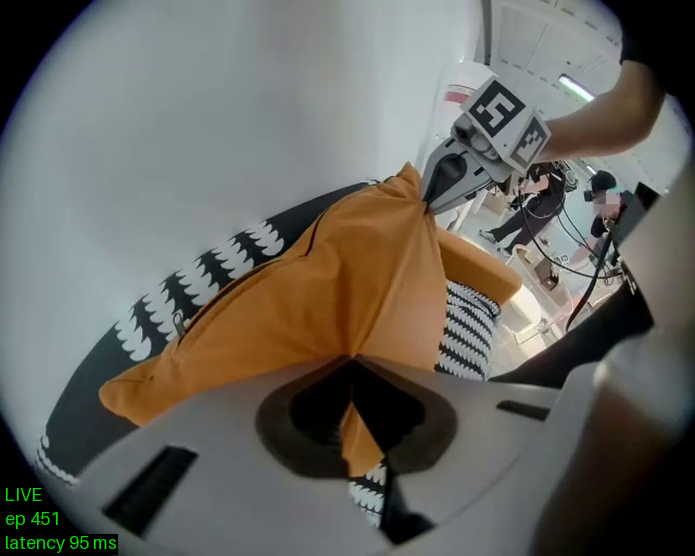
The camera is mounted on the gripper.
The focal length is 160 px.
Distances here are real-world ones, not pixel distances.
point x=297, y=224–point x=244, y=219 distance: 10 cm
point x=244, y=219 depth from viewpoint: 24 cm
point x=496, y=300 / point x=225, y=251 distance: 81 cm
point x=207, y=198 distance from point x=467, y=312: 71 cm
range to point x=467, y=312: 48 cm
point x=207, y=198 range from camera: 17 cm
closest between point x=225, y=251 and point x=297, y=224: point x=225, y=251
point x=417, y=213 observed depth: 19 cm
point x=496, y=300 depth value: 49 cm
